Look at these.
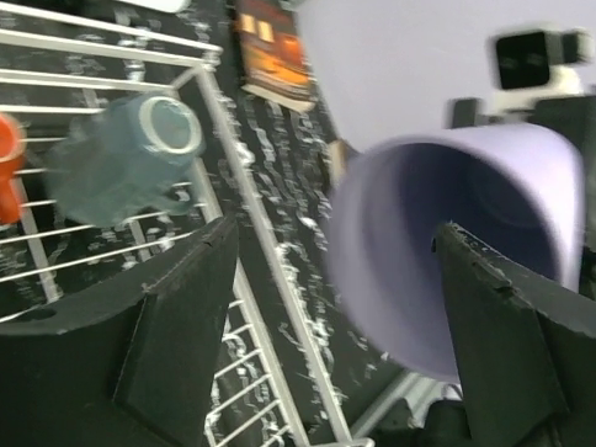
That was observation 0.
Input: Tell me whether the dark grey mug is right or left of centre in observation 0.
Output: left
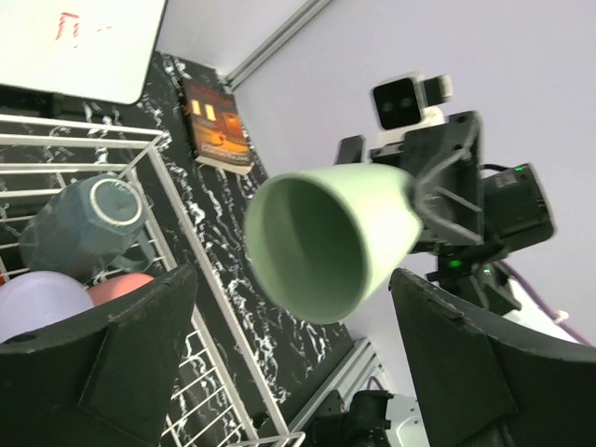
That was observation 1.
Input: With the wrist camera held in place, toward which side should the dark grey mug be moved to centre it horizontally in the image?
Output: right
